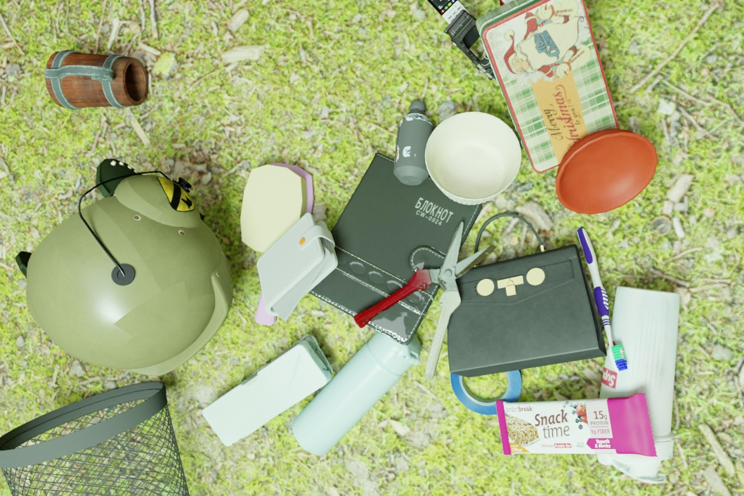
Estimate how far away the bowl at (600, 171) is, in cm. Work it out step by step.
Edge pixels: (557, 169), (656, 169)
True span ≈ 11.8 cm
Span in pixels = 656 − 557 = 99 px
Focal length ≈ 640 px
Depth = focal length × true span / span in pixels = 640 × 11.8 / 99 = 76.3 cm
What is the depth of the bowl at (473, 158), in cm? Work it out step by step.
Edge pixels: (424, 158), (521, 158)
True span ≈ 12.1 cm
Span in pixels = 521 − 424 = 97 px
Depth = focal length × true span / span in pixels = 640 × 12.1 / 97 = 79.8 cm
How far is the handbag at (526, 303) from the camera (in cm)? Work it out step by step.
Edge pixels: (447, 330), (595, 306)
True span ≈ 18.6 cm
Span in pixels = √((595 − 447)² + (330 − 306)²) = 150 px
Depth = focal length × true span / span in pixels = 640 × 18.6 / 150 = 79.4 cm
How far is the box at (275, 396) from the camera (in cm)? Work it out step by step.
Edge pixels: (214, 433), (323, 354)
True span ≈ 18.5 cm
Span in pixels = √((323 − 214)² + (433 − 354)²) = 135 px
Depth = focal length × true span / span in pixels = 640 × 18.5 / 135 = 87.7 cm
